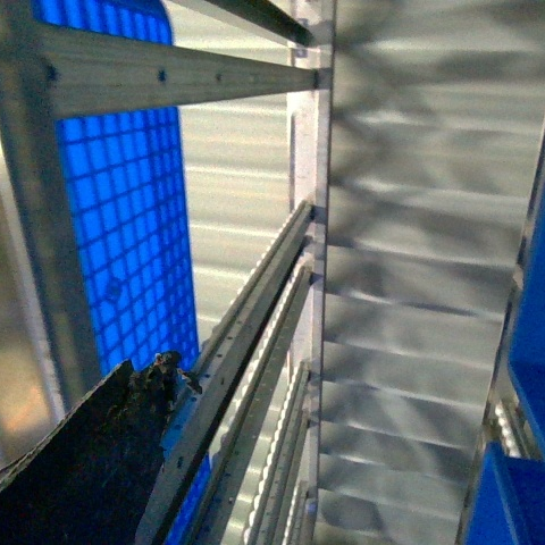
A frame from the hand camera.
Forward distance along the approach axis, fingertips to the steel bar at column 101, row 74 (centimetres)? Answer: 15.8 cm along the approach axis.
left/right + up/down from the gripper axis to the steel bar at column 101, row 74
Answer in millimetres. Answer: Move the gripper 116 mm to the left and 47 mm up.
